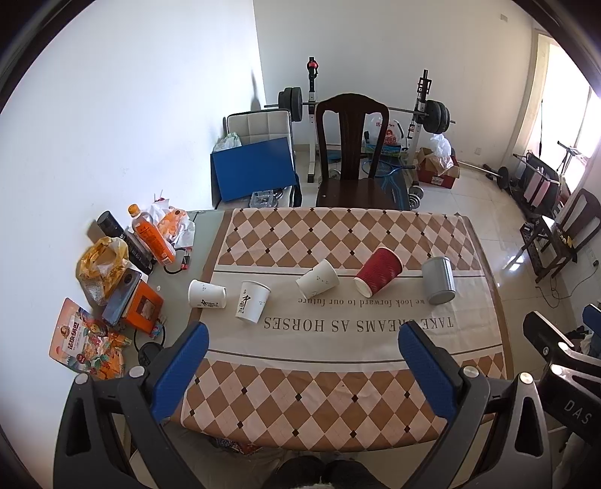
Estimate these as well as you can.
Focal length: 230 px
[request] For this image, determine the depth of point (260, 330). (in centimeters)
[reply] 54.5 centimeters.
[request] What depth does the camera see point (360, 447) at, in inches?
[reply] 14.1 inches.
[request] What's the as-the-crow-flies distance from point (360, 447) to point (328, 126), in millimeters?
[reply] 2589 millimeters.
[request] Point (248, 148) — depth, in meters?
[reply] 1.207 meters.
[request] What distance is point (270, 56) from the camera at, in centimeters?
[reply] 166.1 centimeters.
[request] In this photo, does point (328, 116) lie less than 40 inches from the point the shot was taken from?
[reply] No.
